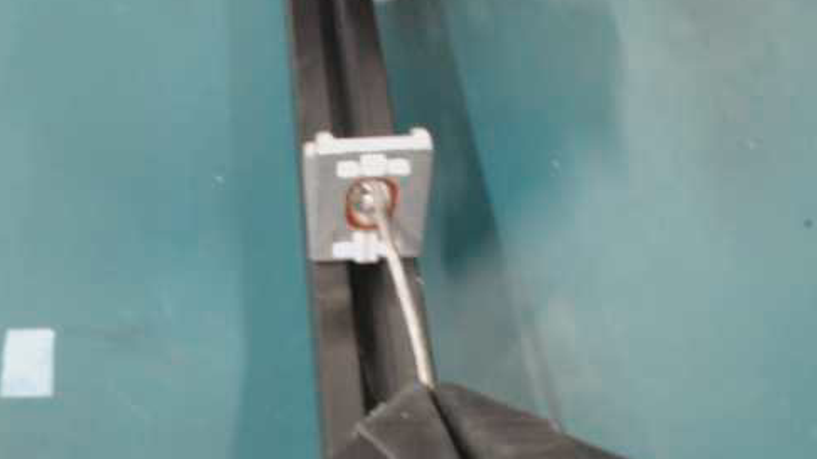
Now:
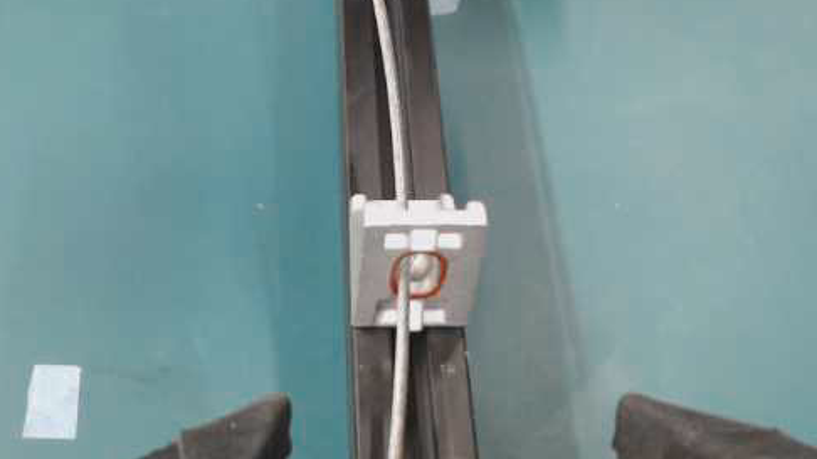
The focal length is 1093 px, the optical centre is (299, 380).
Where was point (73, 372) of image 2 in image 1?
[45, 335]
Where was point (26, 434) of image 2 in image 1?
[1, 394]
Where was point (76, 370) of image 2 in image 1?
[48, 333]
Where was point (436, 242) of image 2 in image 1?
[385, 168]
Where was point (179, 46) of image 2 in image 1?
[130, 35]
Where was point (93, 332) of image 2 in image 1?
[62, 296]
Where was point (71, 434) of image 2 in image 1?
[47, 391]
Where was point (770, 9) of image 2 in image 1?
out of view
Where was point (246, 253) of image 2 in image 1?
[205, 218]
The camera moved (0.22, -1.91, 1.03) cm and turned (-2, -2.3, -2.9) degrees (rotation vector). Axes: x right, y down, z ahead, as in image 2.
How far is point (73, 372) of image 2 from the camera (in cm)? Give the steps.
Match in image 1: (45, 335)
Lens distortion: small
Corrected for the turn = (45, 335) rotated by (2, 2.3, 2.9) degrees = (94, 286)
Parallax in y = 286 - 372 = -86 px
Pixels from centre = 286 - 380 = -94 px
Depth = (focal length * move down - pixels from centre * move ahead) / parallax = (1093 * (-1.91) - (-94) * 1.03) / (-86) = (-2087.63 - (-96.82)) / (-86) = -1990.81 / (-86) = 23.1 cm
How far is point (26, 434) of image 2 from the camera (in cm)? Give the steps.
Match in image 1: (1, 394)
Lens distortion: small
Corrected for the turn = (1, 394) rotated by (2, 2.3, 2.9) degrees = (48, 342)
Parallax in y = 342 - 434 = -92 px
Pixels from centre = 342 - 380 = -38 px
Depth = (focal length * move down - pixels from centre * move ahead) / parallax = (1093 * (-1.91) - (-38) * 1.03) / (-92) = (-2087.63 - (-39.14)) / (-92) = -2048.49 / (-92) = 22.3 cm
